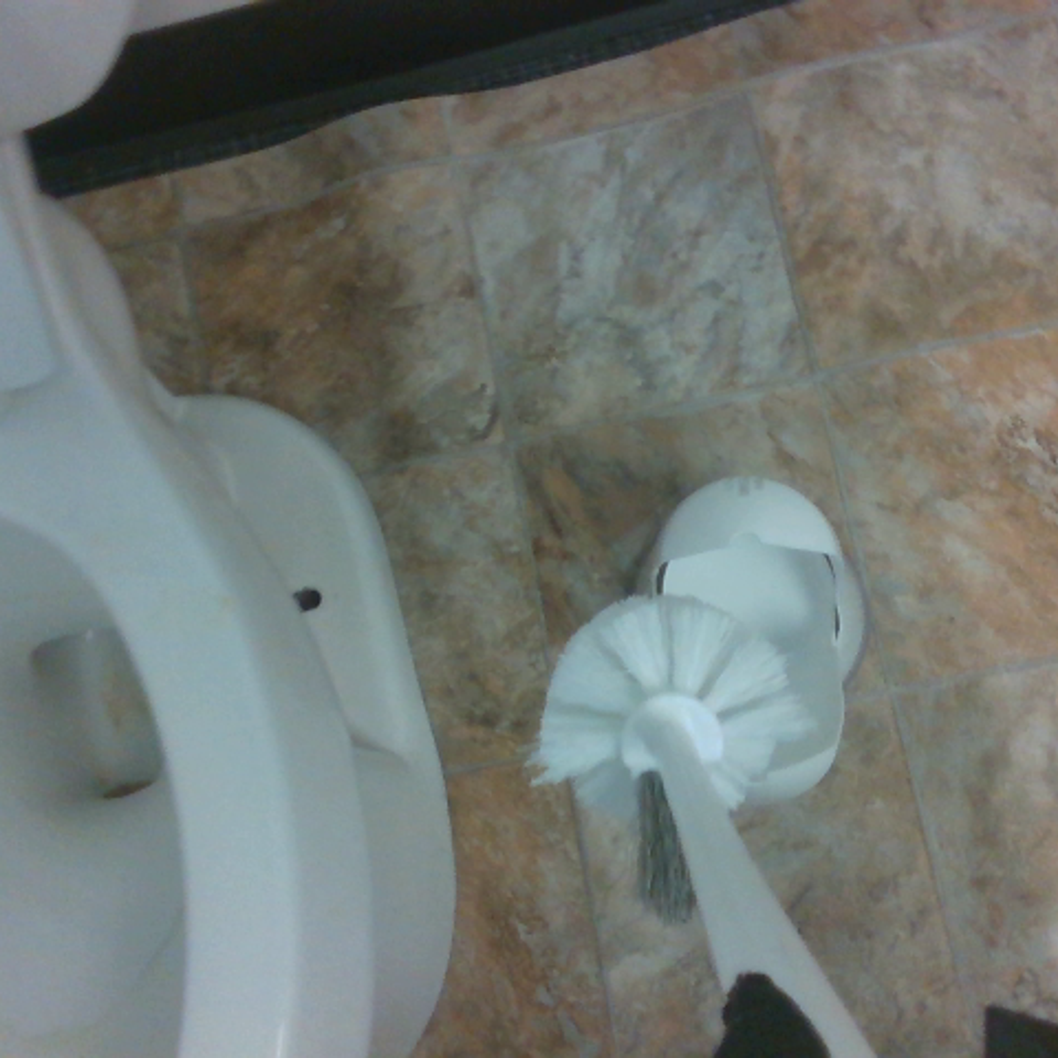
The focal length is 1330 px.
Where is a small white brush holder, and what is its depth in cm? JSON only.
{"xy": [743, 545], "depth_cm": 63.2}
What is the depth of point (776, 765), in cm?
63.4
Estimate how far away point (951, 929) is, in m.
0.748
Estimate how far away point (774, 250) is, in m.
0.840
